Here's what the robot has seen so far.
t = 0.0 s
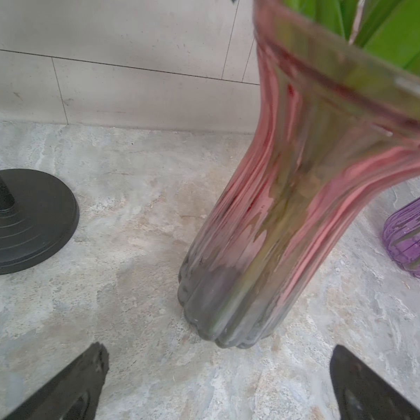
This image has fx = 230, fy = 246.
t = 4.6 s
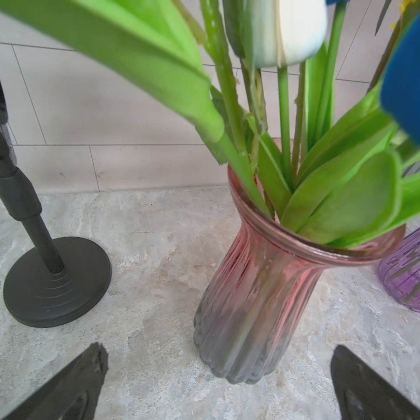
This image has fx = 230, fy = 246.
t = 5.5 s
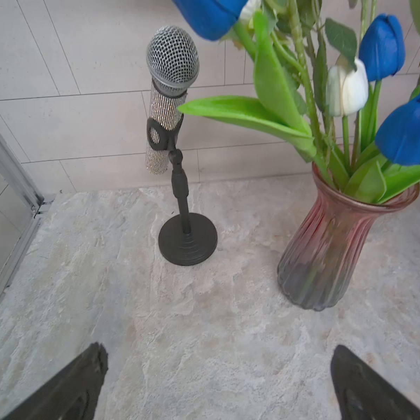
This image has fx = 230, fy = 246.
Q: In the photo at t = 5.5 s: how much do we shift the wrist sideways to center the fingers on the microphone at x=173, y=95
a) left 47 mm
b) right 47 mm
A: a)
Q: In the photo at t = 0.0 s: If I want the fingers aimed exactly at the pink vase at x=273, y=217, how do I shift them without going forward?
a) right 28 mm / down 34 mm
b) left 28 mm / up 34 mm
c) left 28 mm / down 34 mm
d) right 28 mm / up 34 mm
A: d)
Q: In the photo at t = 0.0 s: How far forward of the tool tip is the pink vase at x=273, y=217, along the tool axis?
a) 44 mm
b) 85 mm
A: a)
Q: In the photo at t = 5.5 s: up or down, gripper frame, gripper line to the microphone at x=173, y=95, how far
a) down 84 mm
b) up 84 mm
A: b)
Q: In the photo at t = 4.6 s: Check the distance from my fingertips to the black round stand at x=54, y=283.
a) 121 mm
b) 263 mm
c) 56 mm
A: b)
